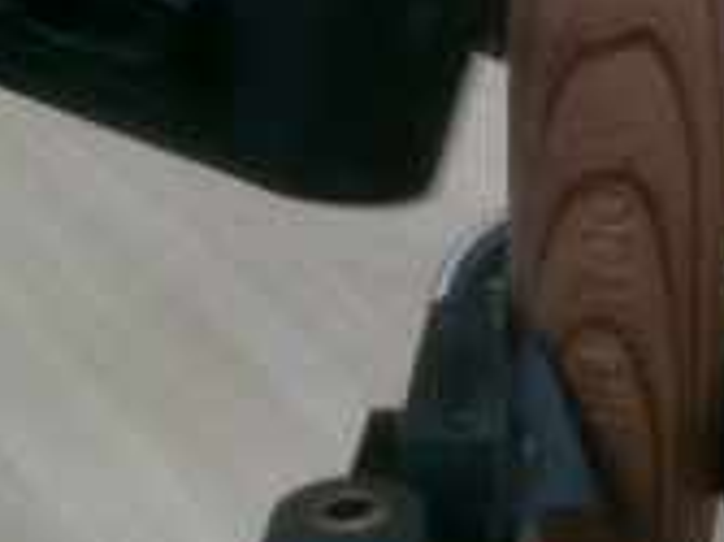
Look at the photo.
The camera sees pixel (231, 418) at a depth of 32.5 centimetres.
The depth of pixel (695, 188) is 8.1 centimetres.
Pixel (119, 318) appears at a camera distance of 37.2 centimetres.
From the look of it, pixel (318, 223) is 39.7 centimetres from the camera.
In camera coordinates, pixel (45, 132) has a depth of 47.8 centimetres.
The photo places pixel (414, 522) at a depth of 6.9 centimetres.
